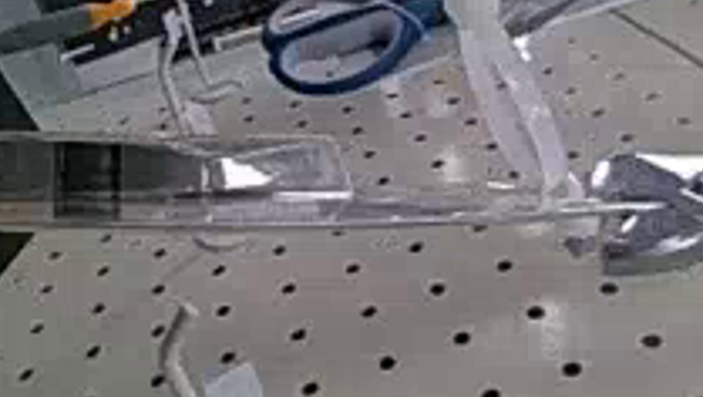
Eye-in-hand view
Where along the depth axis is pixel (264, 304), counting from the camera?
About 30.9 cm.
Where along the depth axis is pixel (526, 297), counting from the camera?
About 27.8 cm.
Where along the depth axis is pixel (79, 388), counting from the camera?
About 29.2 cm.
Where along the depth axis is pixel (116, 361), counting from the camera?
About 30.1 cm.
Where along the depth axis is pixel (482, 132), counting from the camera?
About 38.0 cm.
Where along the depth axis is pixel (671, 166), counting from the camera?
About 17.7 cm.
